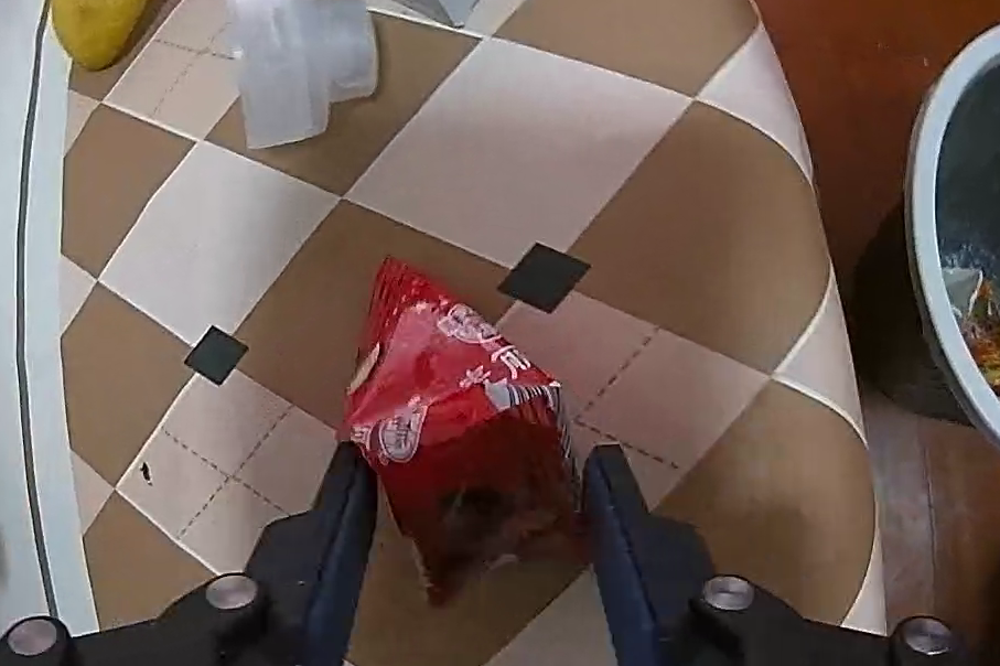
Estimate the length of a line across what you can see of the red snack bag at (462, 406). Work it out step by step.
Real size ≈ 3.1 cm
Endpoints: (367, 459), (536, 366)
Apparent size = √((536 - 367)² + (459 - 366)²) = 193 px
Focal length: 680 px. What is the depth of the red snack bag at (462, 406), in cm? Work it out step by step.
Distance from the camera = focal length · real size / apparent size = 680 · 3.1 / 193 = 10.9 cm
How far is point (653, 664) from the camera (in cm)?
7.0
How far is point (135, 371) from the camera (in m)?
0.162
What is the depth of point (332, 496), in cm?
10.1
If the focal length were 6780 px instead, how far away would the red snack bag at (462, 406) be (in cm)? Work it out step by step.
Distance from the camera = focal length · real size / apparent size = 6780 · 3.1 / 193 = 108.9 cm
